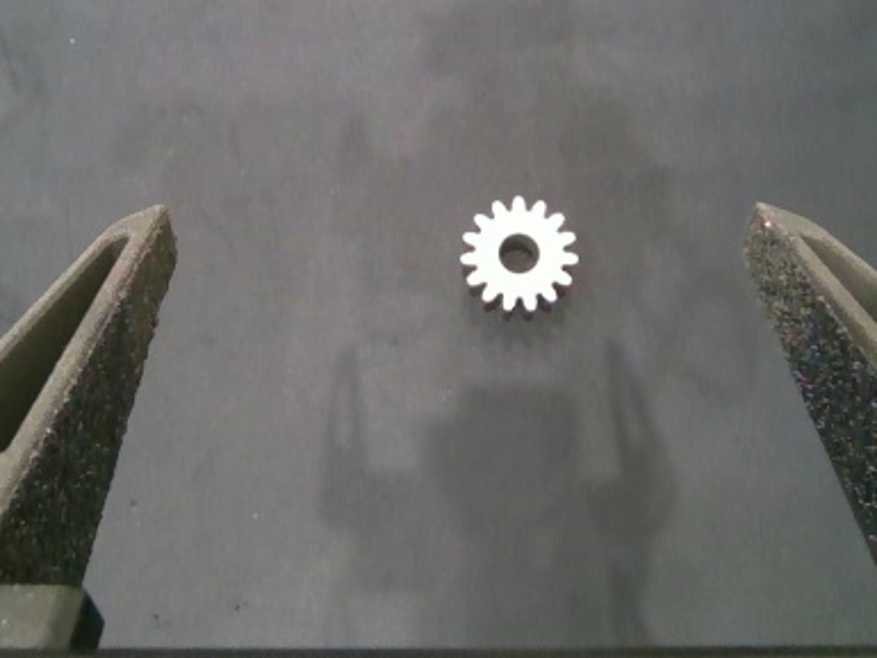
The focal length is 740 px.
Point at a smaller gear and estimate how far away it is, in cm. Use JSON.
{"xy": [520, 258], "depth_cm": 28.4}
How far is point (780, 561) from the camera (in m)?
0.27
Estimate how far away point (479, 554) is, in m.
0.28
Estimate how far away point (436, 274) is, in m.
0.30
